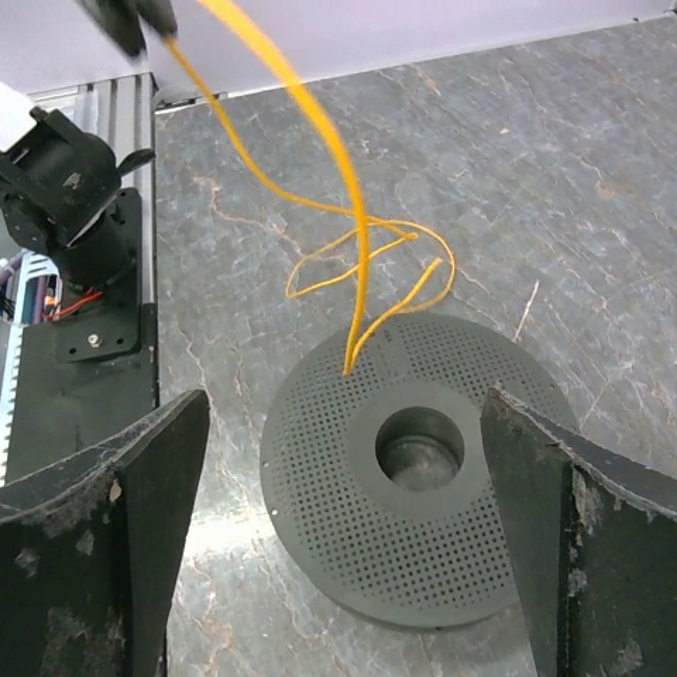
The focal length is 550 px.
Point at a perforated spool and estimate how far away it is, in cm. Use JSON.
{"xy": [406, 557], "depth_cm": 31.1}
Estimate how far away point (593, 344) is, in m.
0.444
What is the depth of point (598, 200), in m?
0.525
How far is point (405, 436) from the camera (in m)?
0.389
